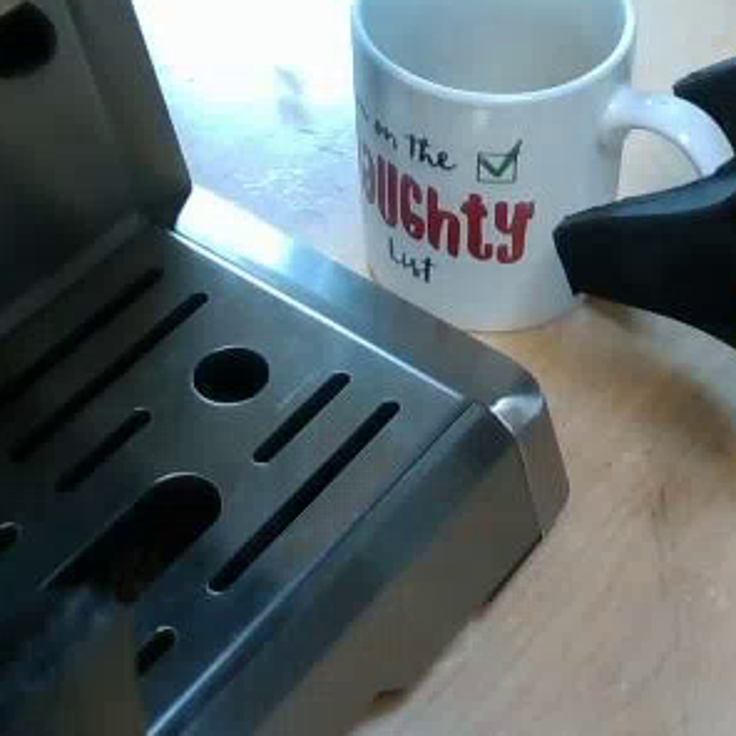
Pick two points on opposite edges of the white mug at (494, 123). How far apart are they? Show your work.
Real size ≈ 9.8 cm
Edge pixels: (364, 208), (635, 32)
Apparent size = √((635 − 364)² + (208 − 32)²) = 323 px
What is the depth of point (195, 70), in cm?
54.4
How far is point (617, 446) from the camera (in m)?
0.44
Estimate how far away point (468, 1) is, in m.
0.46
